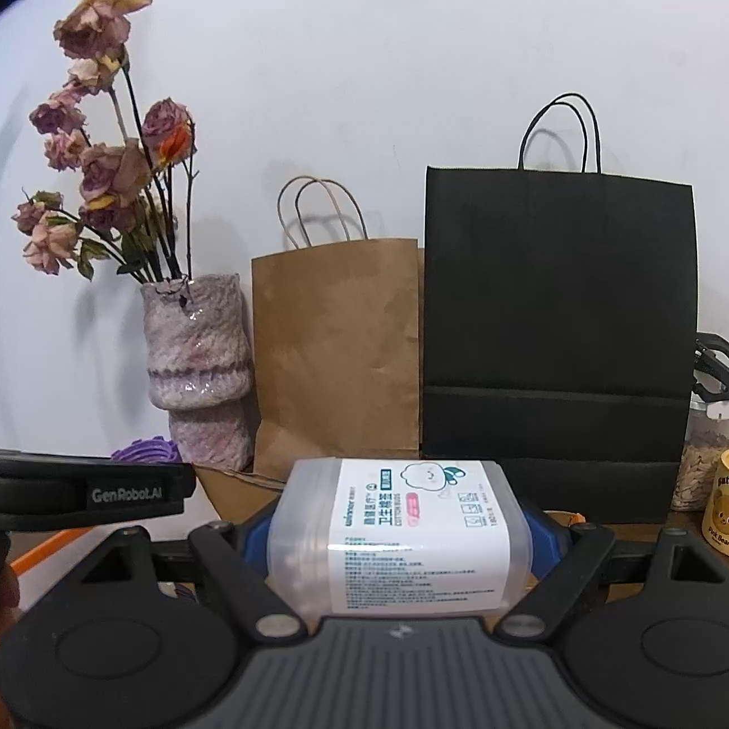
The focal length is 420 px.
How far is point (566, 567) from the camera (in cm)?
7.4
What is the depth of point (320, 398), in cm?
44.1
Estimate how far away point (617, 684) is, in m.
0.040
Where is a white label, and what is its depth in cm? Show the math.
Position in the image: (418, 533)
Endpoints: (329, 536), (509, 538)
Span in pixels = √((509 - 329)² + (538 - 536)²) = 180 px
True span ≈ 4.9 cm
Depth = focal length · true span / span in pixels = 420 · 4.9 / 180 = 11.4 cm
